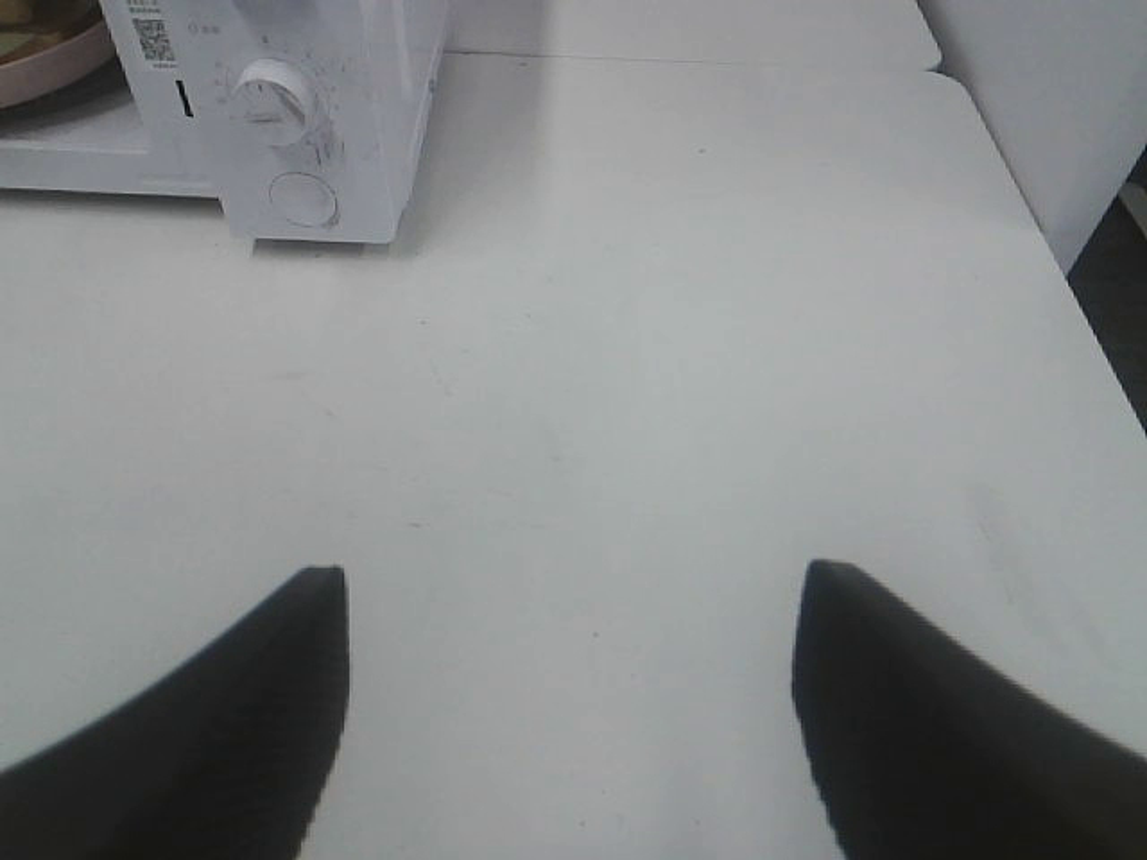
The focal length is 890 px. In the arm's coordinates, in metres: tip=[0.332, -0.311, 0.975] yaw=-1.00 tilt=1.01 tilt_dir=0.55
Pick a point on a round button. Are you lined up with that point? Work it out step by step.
Round button: pixel (305, 197)
Going straight down, the gripper lands: below the picture
Offset right in the picture ≈ -0.129 m
Offset up in the picture ≈ 0.335 m
Picture right, in the arm's axes = (cos(yaw), sin(yaw)) = (cos(-1.00), sin(-1.00)) = (0.540, -0.841)
Picture up, in the arm's axes = (-sin(yaw), cos(yaw)) = (0.841, 0.540)
Move = offset right × picture right + offset up × picture up = -0.129 × (0.540, -0.841) + 0.335 × (0.841, 0.540) = (0.212, 0.289) m
Goal = tip + move = (0.332, -0.311) + (0.212, 0.289) = (0.544, -0.022) m
Length of the move = √(0.212² + 0.289²) = 0.358 m
Lined up (within 0.02 m)? 0.358 ≥ 0.02, so no
